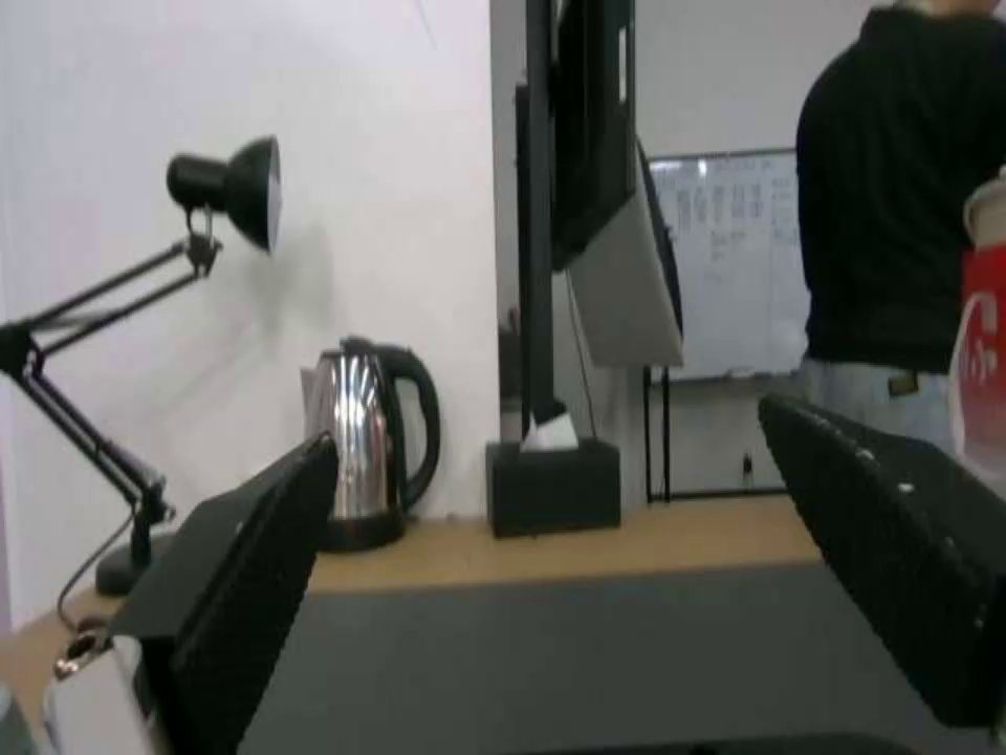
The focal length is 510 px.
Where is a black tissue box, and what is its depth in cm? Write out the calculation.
Pixel: (543, 491)
Opposite edges: (488, 491), (620, 486)
Size in pixels = sqrt((620 - 488)**2 + (491 - 486)**2) = 132 px
Real size ~ 19.8 cm
Depth = focal length * real size / size in pixels = 510 * 19.8 / 132 = 76.5 cm
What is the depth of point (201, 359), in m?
0.798
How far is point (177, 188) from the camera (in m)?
0.604
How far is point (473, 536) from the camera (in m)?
0.753
